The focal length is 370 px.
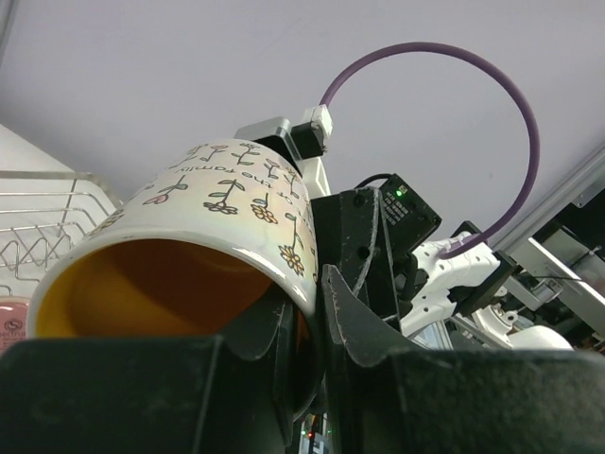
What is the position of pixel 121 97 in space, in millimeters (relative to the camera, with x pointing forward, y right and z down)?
(704, -358, -249)

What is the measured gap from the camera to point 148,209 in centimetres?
11.1

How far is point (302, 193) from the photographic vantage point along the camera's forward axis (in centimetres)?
16.8

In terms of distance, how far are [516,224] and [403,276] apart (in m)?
0.51

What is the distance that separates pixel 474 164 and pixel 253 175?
0.65 metres

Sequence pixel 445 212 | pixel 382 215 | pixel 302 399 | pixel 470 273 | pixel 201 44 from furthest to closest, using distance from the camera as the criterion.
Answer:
pixel 445 212 > pixel 201 44 > pixel 470 273 > pixel 382 215 > pixel 302 399

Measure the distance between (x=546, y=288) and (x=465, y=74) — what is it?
536 mm

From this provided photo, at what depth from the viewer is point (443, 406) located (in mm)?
30

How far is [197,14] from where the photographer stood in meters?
0.63

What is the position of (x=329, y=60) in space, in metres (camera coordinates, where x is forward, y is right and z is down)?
(0.643, 0.038, -0.293)

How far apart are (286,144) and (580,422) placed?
217mm

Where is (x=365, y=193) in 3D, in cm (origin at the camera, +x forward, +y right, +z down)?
(21.6, 3.4, -2.0)

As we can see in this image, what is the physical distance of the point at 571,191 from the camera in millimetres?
696

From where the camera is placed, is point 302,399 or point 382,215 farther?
point 382,215

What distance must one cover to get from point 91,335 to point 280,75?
24.38 inches

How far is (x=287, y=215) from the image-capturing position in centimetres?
13.5

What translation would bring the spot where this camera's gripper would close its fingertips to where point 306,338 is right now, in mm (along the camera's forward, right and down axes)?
(-34, -1, 15)

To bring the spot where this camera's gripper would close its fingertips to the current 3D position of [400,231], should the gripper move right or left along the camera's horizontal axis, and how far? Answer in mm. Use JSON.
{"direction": "right", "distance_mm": 72}

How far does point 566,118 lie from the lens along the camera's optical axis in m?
0.65

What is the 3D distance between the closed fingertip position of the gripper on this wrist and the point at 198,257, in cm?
6.3

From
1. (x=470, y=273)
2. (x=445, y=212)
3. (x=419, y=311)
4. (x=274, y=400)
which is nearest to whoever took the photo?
(x=274, y=400)

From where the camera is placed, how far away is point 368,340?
0.08m

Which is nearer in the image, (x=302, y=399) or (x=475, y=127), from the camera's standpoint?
(x=302, y=399)

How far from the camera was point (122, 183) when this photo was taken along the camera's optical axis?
0.78m

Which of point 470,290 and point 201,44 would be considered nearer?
point 470,290

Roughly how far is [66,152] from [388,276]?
2.603 feet

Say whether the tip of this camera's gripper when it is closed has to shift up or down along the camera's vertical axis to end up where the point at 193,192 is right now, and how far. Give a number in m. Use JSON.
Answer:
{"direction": "up", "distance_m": 0.031}
